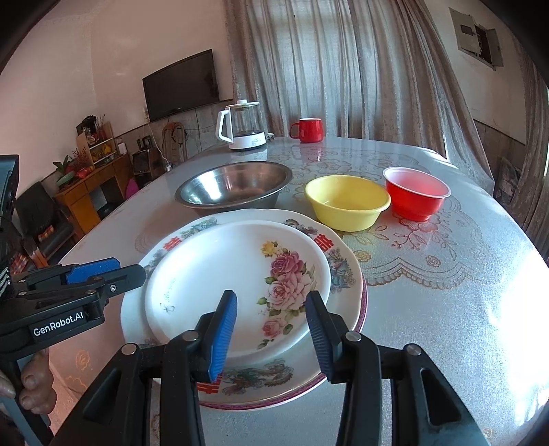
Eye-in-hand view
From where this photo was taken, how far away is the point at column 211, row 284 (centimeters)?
18.9 cm.
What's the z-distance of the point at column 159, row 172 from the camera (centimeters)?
222.0 cm.
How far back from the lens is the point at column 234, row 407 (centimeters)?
8.6 cm.
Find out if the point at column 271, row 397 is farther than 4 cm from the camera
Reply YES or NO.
YES.
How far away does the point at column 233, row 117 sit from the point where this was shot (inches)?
23.7 in.
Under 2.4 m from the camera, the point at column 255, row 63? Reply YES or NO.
YES.
